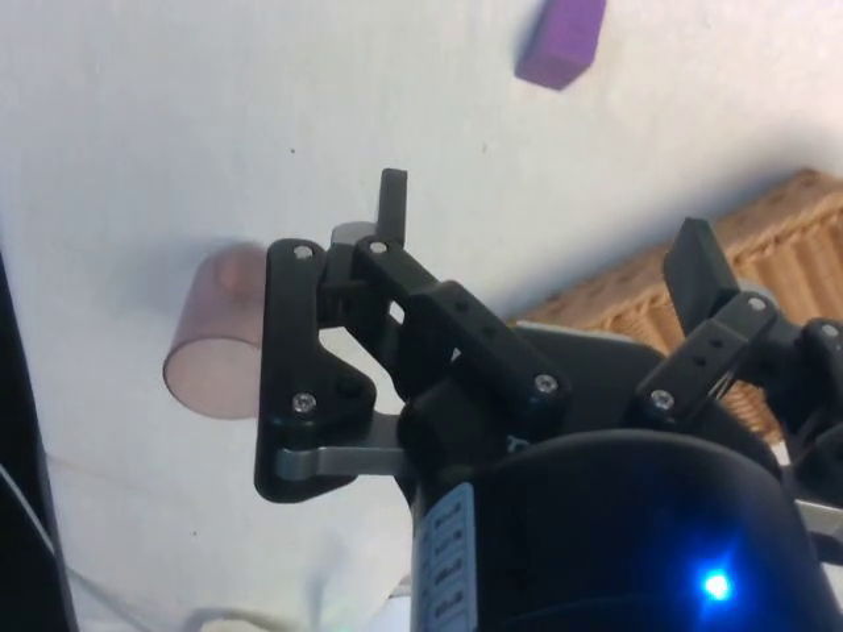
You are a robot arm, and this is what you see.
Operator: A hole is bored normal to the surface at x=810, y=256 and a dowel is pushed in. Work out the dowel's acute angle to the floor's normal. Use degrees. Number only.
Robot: 4
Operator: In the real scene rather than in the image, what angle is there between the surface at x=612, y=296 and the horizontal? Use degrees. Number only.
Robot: 71
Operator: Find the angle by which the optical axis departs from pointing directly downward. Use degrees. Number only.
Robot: 41
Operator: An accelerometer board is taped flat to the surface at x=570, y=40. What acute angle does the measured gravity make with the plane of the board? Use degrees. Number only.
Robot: 47
